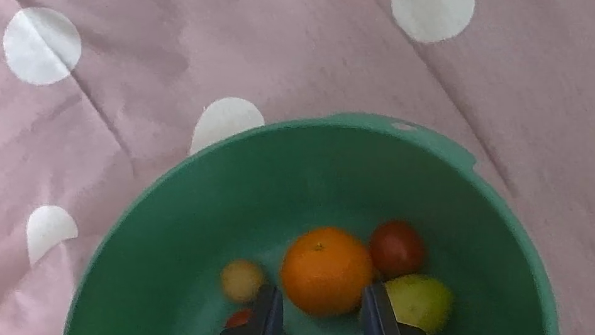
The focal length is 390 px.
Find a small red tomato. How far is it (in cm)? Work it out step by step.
Location: (395, 245)
Edges: (370, 255), (422, 242)
Apparent size = √((422 - 370)² + (255 - 242)²) = 54 px
True size ≈ 2.6 cm
Depth = focal length × true size / apparent size = 390 × 2.6 / 54 = 18.8 cm
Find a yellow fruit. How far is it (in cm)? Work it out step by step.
Location: (241, 276)
Edges: (229, 299), (252, 262)
Apparent size = √((252 - 229)² + (299 - 262)²) = 44 px
True size ≈ 2.4 cm
Depth = focal length × true size / apparent size = 390 × 2.4 / 44 = 21.3 cm
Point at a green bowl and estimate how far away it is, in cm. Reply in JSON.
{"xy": [150, 308], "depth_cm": 19.1}
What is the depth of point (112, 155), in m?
0.304
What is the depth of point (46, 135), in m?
0.265
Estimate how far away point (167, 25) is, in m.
0.282
